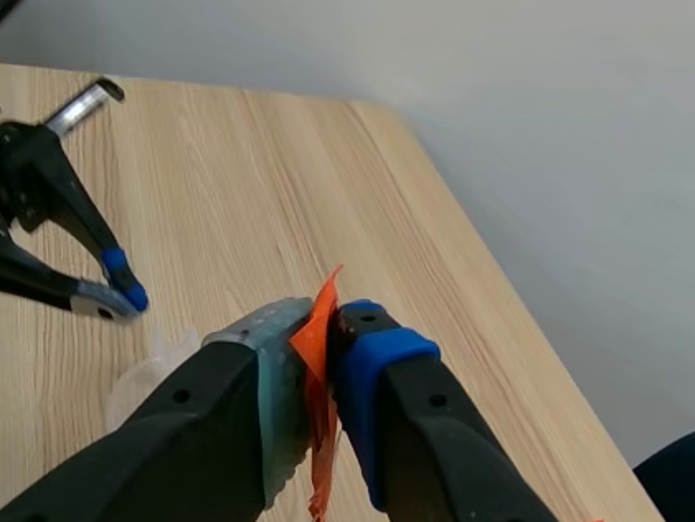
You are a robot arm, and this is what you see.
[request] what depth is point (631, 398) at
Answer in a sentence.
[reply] That's 111.8 cm.
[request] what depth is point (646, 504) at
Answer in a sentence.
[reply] That's 53.7 cm.
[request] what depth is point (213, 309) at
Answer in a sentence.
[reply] That's 57.9 cm.
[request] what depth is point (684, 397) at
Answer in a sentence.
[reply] That's 108.0 cm.
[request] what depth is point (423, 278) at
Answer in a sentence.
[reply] That's 68.8 cm.
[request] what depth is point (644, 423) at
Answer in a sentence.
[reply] That's 114.2 cm.
